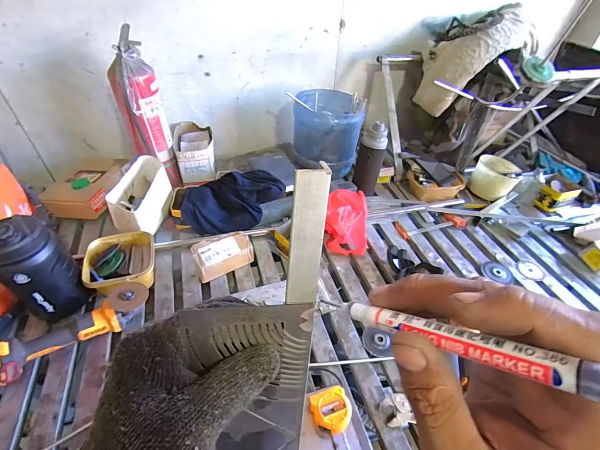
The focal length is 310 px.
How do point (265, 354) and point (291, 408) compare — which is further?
point (291, 408)

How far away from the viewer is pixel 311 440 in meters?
0.630

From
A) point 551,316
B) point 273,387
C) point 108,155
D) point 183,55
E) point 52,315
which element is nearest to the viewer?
point 551,316

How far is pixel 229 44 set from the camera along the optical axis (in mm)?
1126

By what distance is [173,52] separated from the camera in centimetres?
110.0

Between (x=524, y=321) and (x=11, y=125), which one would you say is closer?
(x=524, y=321)

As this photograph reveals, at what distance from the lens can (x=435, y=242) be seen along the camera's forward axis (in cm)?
108.4

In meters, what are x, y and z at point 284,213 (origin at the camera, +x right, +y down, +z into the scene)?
(-0.054, -0.042, 1.092)

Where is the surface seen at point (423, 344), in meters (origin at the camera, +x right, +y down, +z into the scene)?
(0.053, 0.052, 0.134)

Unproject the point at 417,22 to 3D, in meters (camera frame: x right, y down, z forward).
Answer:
(0.463, -0.797, 1.227)

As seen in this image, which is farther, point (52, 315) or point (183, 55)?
point (183, 55)

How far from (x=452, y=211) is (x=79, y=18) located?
53.98 inches

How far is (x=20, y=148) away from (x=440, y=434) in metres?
1.500

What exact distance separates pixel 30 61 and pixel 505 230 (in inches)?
65.38

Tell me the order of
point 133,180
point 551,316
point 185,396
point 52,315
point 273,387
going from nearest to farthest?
point 551,316
point 185,396
point 273,387
point 52,315
point 133,180

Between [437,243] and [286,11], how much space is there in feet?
3.190

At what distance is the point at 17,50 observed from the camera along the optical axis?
0.943 meters

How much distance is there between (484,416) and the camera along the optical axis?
0.141 meters

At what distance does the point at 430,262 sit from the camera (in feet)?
3.320

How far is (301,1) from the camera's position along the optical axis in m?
1.092

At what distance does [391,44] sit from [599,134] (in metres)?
1.006

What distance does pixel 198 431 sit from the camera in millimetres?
173

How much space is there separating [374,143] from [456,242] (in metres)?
0.446
